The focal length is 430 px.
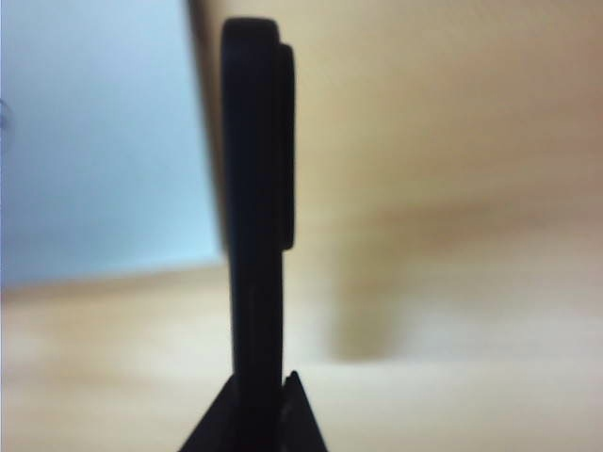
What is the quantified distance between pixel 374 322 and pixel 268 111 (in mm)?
166

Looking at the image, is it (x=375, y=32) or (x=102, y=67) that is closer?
(x=375, y=32)

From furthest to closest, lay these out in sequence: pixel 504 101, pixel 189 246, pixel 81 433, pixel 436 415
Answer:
pixel 81 433, pixel 189 246, pixel 436 415, pixel 504 101

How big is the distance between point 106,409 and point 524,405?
0.253 meters

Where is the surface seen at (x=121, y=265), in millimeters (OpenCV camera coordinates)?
(-108, 24, 250)

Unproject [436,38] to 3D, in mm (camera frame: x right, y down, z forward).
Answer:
(60, -86, 198)

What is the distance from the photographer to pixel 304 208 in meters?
0.227

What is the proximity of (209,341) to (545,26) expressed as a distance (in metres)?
0.232

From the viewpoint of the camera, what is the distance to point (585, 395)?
0.185 metres

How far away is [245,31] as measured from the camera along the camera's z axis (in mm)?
66

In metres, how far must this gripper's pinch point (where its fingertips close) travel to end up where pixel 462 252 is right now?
0.133

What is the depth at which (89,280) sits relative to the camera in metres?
0.285

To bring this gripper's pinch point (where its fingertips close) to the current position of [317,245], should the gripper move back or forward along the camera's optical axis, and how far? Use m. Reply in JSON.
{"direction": "forward", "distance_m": 0.130}

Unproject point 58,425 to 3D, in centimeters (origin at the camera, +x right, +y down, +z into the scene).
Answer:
(-17.6, 14.2, 30.5)

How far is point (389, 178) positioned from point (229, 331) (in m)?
0.126

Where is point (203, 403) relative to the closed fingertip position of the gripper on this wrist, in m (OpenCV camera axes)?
(-0.053, 0.070, 0.163)

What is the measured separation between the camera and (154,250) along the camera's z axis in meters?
0.240

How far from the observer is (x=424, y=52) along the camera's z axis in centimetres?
20.0

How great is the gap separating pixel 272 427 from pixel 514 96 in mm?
171

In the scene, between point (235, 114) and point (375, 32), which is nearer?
point (235, 114)

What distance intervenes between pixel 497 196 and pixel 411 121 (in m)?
0.052

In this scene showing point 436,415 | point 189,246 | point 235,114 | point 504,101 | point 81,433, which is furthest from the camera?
point 81,433

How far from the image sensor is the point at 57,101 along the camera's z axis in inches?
10.34

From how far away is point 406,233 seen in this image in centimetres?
20.8

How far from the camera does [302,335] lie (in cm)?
23.2

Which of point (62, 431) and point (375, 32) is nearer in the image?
point (375, 32)

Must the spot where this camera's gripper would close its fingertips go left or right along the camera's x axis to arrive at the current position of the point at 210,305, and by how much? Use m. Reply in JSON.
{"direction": "left", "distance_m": 0.048}
